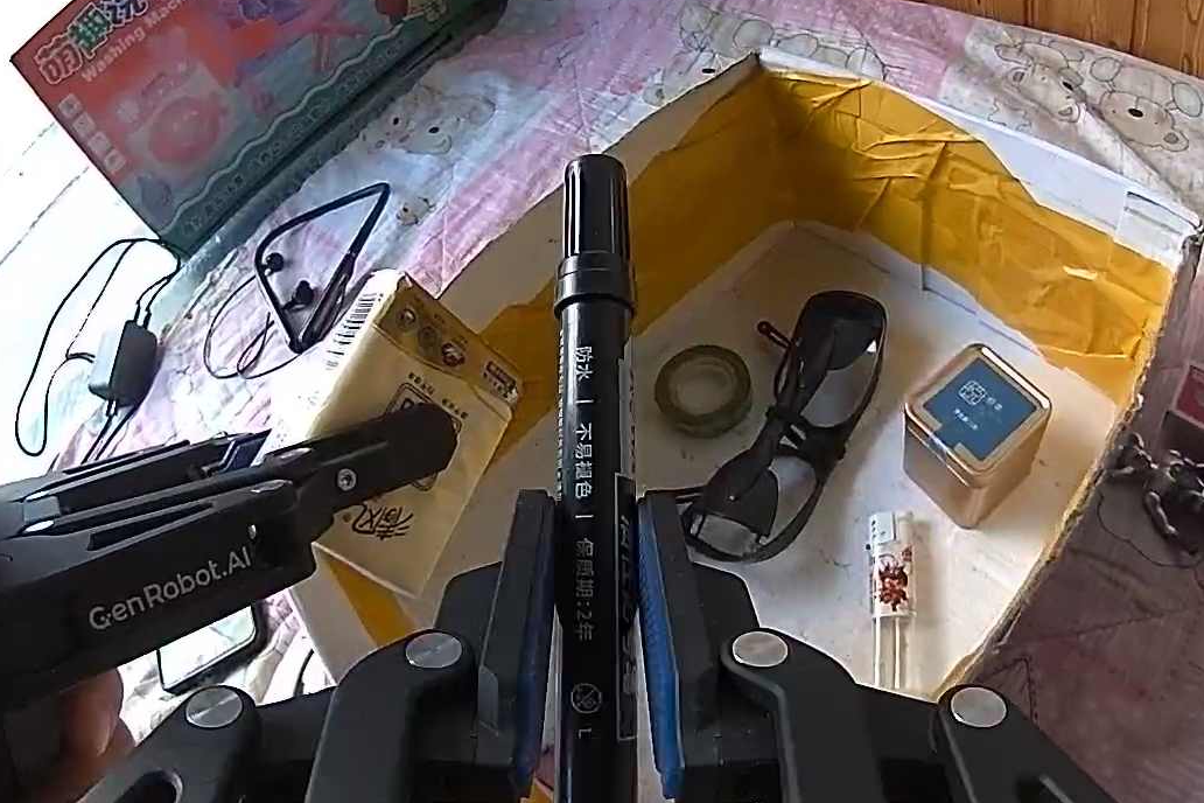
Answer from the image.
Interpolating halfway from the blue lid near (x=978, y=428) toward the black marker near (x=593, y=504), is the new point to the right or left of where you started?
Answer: Left.
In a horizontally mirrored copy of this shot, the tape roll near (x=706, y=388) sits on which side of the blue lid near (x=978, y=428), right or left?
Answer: Right.
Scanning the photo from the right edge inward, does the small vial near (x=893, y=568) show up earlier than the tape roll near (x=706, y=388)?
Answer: Yes.
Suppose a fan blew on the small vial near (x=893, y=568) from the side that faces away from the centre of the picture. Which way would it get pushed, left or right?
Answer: Left.
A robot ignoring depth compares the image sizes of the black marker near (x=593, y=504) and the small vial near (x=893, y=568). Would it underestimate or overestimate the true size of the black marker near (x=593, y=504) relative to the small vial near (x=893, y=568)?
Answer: Overestimate.
